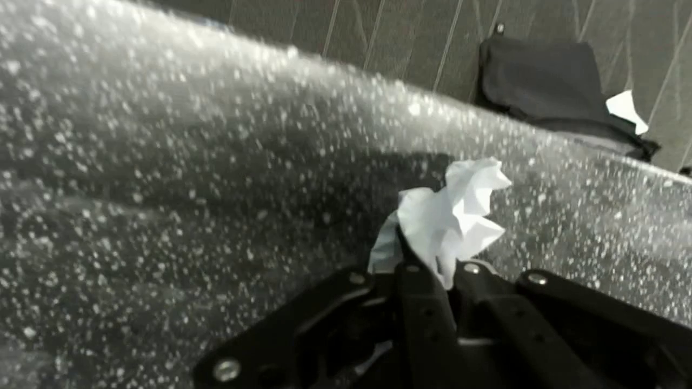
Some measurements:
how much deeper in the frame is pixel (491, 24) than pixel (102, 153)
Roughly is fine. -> 0.91 meters
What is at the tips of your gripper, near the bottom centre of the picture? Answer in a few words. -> A crumpled piece of white paper
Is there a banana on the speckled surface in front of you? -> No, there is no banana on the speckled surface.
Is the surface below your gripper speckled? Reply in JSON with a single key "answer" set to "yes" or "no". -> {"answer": "yes"}
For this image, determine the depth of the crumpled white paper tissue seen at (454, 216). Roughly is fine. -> 0.14 meters
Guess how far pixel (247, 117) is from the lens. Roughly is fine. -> 0.16 meters
